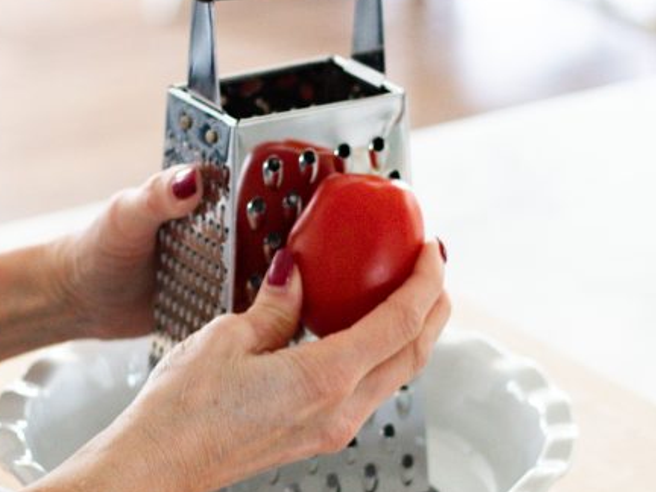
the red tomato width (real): 0.07 m
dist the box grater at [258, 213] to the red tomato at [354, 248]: 0.06 m
